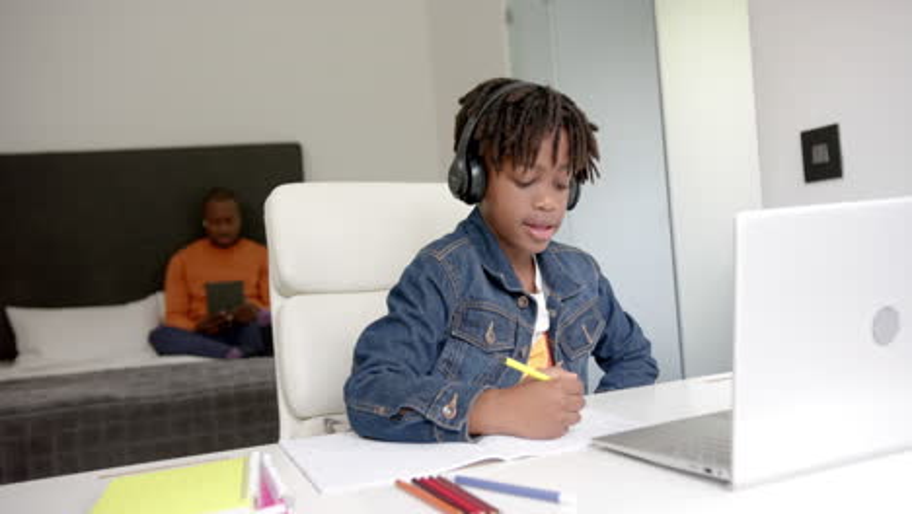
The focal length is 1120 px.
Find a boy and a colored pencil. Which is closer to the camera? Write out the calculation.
Boy: at (497, 293), depth ≈ 183.9 cm
Colored pencil: at (517, 489), depth ≈ 127.5 cm
Depths: 127.5 < 183.9
Answer: colored pencil
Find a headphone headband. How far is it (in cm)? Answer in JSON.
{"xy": [474, 166], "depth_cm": 184.1}
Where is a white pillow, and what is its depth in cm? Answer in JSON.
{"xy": [84, 331], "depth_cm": 436.0}
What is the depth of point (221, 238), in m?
4.731
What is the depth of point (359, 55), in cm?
531.1
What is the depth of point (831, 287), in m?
1.253
